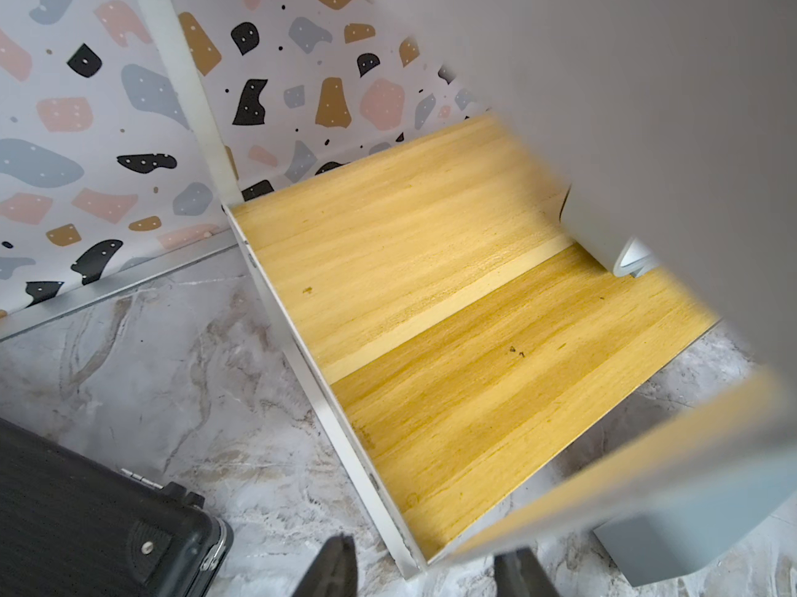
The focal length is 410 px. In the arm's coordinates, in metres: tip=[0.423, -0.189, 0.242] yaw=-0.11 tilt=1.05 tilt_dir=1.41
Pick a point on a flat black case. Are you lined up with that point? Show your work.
Flat black case: at (1, 513)
Spot straight below the gripper: (398, 592)
Offset right in the image ~ -0.228 m
Offset up in the image ~ 0.034 m
Image right, in the arm's axes = (cos(yaw), sin(yaw)) = (cos(-0.11), sin(-0.11)) = (0.994, -0.110)
Image up, in the arm's axes = (-sin(yaw), cos(yaw)) = (0.110, 0.994)
Move = offset right * image right + offset up * image up = -0.228 * (0.994, -0.110) + 0.034 * (0.110, 0.994) = (-0.223, 0.059) m
New position = tip + move = (0.423, -0.189) + (-0.223, 0.059) = (0.200, -0.130) m
Distance to move = sqrt((-0.223)**2 + 0.059**2) = 0.231 m
Lined up (within 0.02 m)? 0.231 >= 0.02, so no
